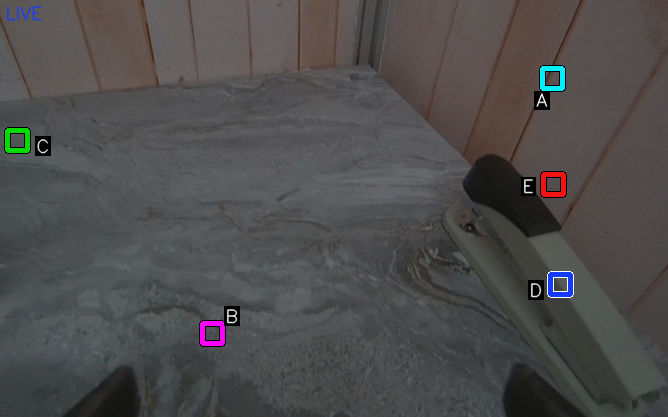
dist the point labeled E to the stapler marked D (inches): 5.3
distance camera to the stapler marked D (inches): 8.4
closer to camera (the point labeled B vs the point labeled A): point labeled B
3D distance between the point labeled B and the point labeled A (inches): 12.1
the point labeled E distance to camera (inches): 12.6
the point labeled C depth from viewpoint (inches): 13.7
